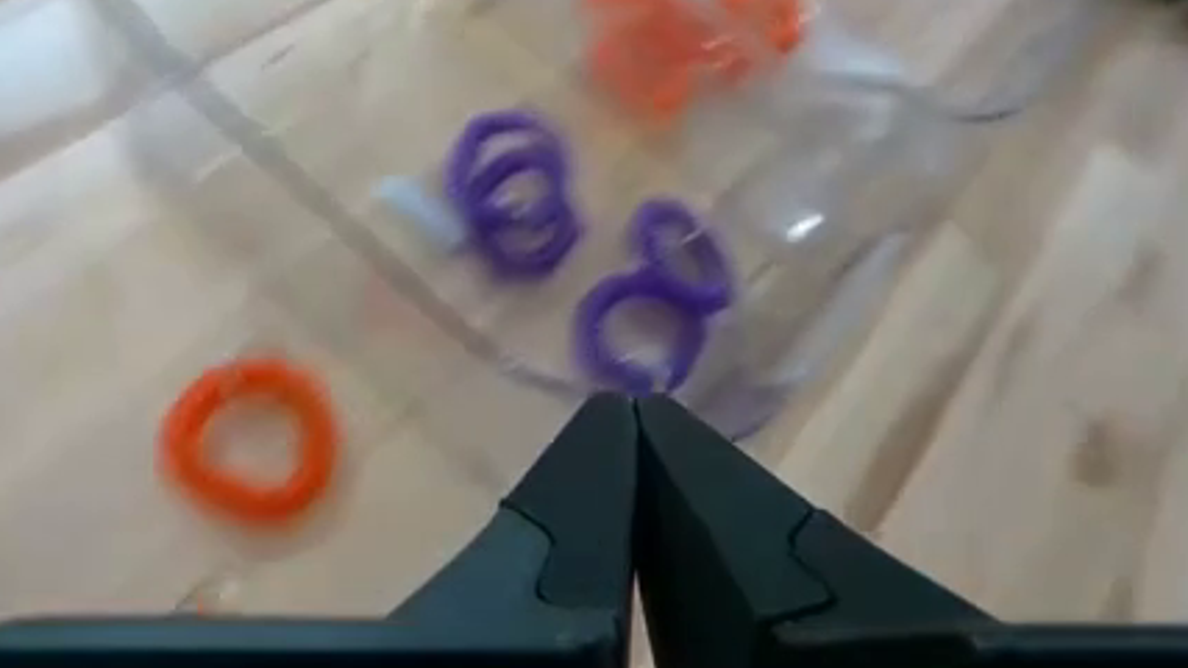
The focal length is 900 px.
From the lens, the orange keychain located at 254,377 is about 30.7 centimetres away.
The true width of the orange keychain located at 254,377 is 5.7 centimetres.
